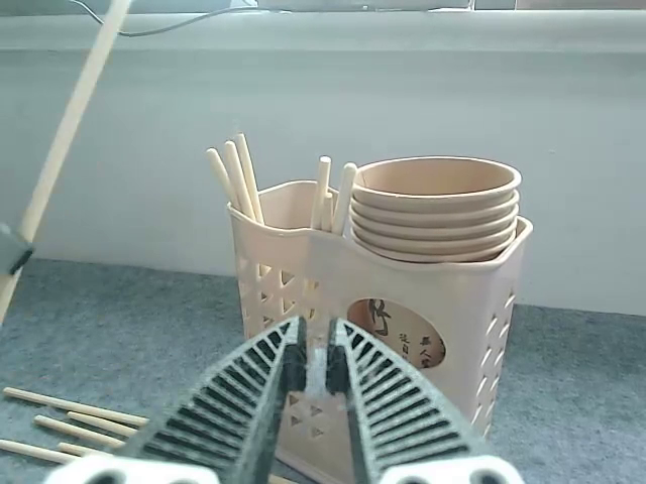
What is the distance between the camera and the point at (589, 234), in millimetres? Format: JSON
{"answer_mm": 434}
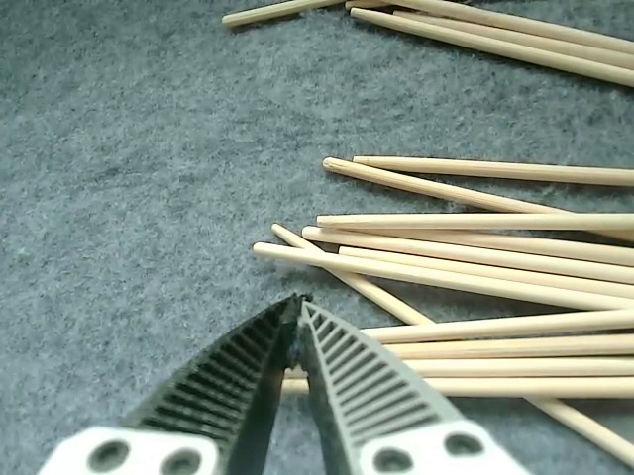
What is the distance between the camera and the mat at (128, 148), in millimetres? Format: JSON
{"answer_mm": 223}
